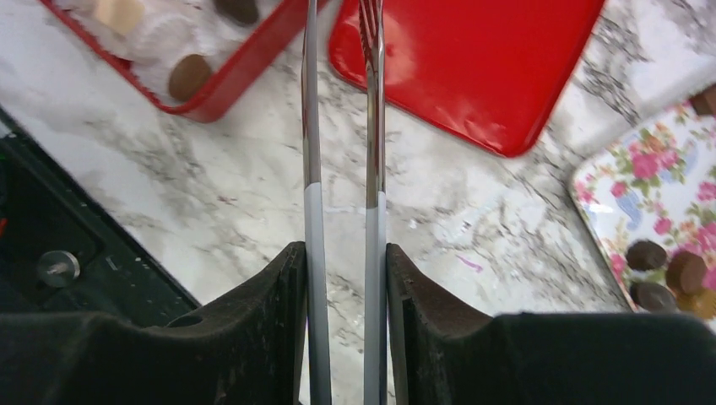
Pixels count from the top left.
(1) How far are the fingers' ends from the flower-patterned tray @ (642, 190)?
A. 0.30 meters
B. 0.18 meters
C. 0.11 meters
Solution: A. 0.30 meters
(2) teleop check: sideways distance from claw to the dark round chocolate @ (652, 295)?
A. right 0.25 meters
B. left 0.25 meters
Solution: A. right 0.25 meters
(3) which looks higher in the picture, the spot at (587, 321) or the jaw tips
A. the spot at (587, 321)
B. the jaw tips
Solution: B. the jaw tips
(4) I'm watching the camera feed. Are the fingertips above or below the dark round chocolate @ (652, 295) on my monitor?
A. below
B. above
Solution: B. above
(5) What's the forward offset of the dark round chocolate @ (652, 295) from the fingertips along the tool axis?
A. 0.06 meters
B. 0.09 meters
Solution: A. 0.06 meters
